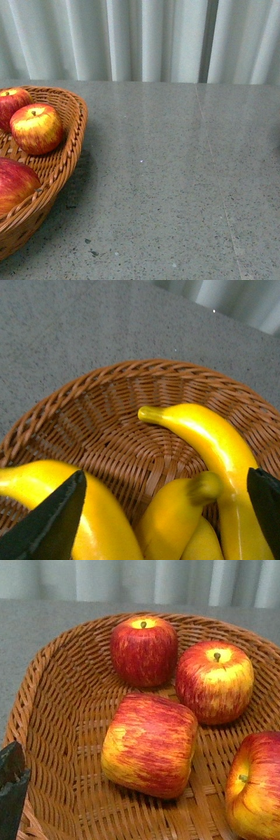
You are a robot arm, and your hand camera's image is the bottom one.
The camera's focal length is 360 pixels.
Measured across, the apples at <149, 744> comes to 0.057 m.
